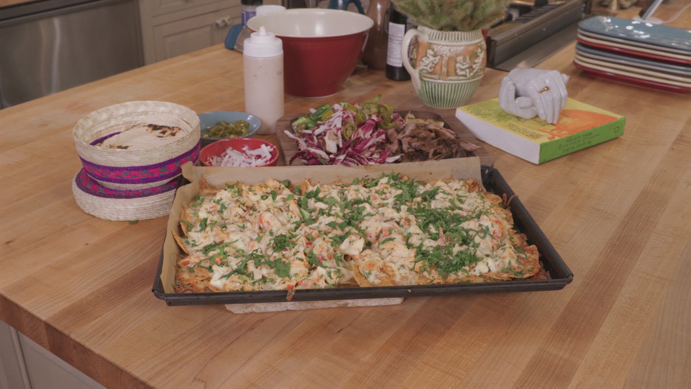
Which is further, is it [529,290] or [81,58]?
[81,58]

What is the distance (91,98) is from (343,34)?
79 centimetres

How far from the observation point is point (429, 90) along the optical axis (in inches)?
65.7

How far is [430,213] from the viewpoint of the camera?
3.46 ft

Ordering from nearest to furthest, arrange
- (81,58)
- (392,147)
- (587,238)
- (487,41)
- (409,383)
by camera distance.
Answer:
(409,383) → (587,238) → (392,147) → (487,41) → (81,58)

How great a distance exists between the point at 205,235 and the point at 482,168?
1.98 feet

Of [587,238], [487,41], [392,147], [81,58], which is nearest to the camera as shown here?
[587,238]

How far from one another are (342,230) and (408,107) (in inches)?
32.4

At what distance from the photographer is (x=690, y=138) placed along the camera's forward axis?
1590 mm

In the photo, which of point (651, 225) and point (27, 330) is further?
point (651, 225)

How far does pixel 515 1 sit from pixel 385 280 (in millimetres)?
2247

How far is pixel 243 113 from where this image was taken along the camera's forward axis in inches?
59.1

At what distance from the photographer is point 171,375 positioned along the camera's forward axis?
0.79 meters

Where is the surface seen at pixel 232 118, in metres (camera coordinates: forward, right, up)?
(1.50, -0.30, 0.20)

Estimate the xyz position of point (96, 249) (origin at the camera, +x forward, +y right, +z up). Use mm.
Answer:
(1055, -458, -102)

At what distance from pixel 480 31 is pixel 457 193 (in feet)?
2.20

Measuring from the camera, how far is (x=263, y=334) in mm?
869

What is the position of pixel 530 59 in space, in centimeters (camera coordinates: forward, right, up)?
(217, 70, 51)

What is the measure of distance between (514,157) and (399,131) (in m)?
0.31

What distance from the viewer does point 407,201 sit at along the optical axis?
1.10m

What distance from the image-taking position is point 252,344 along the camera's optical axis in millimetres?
849

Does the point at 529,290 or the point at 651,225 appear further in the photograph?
the point at 651,225

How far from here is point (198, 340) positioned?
2.79 ft
